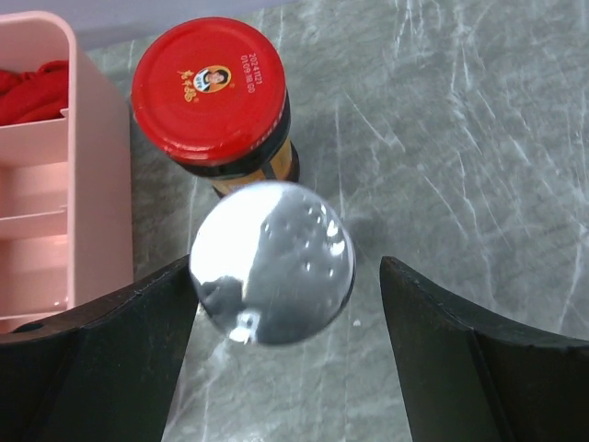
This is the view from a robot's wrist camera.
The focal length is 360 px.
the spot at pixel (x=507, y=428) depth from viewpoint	6.0 cm
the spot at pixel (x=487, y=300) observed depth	26.0 cm
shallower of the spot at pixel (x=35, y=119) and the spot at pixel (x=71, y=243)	The spot at pixel (x=71, y=243)
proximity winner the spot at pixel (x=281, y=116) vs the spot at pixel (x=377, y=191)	The spot at pixel (x=281, y=116)
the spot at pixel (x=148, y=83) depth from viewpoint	15.2 cm
